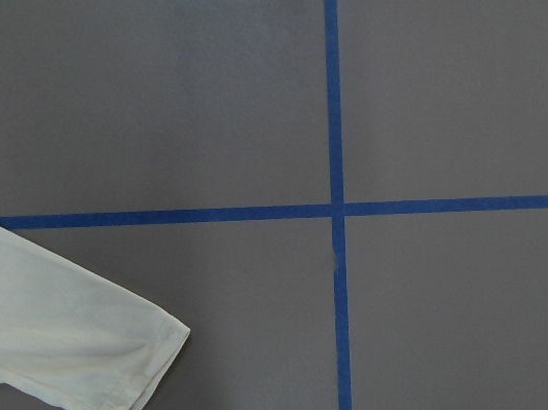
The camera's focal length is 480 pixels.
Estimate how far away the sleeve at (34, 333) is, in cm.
34.8
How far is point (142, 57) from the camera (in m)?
0.355
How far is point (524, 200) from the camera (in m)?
0.364
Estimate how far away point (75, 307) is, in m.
0.353
